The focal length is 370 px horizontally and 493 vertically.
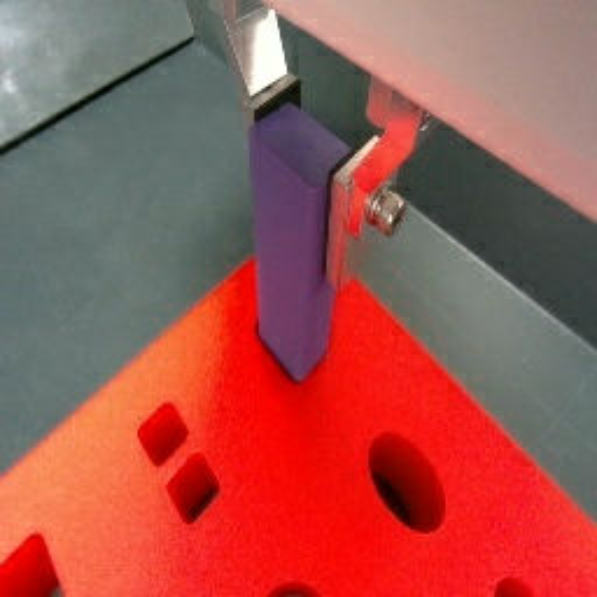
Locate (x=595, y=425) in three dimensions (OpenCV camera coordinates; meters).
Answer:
(0.190, 0.060, 0.225)

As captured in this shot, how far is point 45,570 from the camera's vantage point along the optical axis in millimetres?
170

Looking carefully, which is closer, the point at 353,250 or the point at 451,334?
the point at 353,250

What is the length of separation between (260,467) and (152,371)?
6.6 cm

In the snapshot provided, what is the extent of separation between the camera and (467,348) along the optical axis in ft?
0.813

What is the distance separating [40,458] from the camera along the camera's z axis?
6.41 inches

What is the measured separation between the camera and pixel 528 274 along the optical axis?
0.261 metres

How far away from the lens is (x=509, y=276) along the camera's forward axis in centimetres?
27.0

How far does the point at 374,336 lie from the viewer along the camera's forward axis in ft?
0.632

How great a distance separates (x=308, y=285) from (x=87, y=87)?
336 millimetres

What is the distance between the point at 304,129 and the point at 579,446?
223mm

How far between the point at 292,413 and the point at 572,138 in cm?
13.9

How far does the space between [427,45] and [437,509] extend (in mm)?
151

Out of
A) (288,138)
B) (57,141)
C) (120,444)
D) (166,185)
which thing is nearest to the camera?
(288,138)

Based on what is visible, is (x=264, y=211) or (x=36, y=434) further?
(x=36, y=434)

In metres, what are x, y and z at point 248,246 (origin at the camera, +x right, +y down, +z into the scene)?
(-0.034, -0.031, 0.284)

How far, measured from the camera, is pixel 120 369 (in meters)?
0.237

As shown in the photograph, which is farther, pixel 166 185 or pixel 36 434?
pixel 166 185

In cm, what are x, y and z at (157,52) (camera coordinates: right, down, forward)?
(-14.6, -20.1, 39.3)

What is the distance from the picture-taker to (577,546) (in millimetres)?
150

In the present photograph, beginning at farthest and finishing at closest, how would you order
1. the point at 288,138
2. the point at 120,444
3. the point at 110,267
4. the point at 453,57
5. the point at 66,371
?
the point at 110,267 > the point at 66,371 > the point at 120,444 > the point at 288,138 > the point at 453,57

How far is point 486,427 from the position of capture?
172mm

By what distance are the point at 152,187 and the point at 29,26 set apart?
6.75 inches
